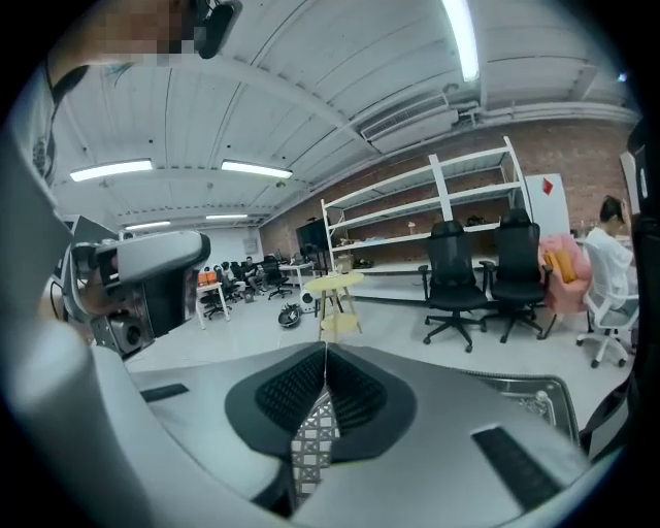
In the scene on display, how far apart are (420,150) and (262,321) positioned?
382.6cm

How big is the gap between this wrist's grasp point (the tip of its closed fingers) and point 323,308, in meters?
1.50

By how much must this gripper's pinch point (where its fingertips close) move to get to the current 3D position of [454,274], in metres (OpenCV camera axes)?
(1.251, 0.072, 1.186)

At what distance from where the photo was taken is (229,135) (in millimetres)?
1533

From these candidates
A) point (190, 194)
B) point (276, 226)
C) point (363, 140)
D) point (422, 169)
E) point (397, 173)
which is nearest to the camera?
point (422, 169)

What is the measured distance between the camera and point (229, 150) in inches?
71.34

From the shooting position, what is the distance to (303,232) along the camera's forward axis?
11.488 feet

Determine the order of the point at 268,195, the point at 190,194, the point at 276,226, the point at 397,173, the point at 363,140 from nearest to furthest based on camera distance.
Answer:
the point at 363,140 < the point at 397,173 < the point at 190,194 < the point at 268,195 < the point at 276,226

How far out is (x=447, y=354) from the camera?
95.7cm

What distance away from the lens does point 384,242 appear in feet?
6.86

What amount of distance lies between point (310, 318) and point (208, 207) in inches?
159.76

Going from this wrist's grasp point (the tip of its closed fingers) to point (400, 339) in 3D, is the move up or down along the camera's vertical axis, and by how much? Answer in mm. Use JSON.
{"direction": "down", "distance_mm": 693}

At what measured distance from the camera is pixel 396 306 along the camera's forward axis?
2.04 meters

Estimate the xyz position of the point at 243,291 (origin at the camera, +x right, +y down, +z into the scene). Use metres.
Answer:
(-2.457, 0.854, 4.204)

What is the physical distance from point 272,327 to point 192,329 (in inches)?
69.82

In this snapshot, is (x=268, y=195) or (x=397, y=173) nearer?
(x=397, y=173)

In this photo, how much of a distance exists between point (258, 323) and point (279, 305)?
0.78 m

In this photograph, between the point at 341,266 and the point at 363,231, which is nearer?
the point at 341,266

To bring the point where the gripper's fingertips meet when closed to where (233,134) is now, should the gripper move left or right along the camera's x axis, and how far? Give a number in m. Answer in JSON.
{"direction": "left", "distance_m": 1.251}

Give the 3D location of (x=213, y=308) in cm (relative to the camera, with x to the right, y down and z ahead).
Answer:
(-257.3, 105.6, 299.2)

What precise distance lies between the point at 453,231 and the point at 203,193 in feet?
14.58

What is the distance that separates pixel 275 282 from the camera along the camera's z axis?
3.85 metres

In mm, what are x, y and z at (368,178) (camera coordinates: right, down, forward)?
(759, -1556, 2665)

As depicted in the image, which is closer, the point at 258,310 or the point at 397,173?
the point at 397,173

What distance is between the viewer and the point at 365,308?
2198 mm

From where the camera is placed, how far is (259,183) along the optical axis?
3.10m

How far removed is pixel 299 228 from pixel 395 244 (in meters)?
2.15
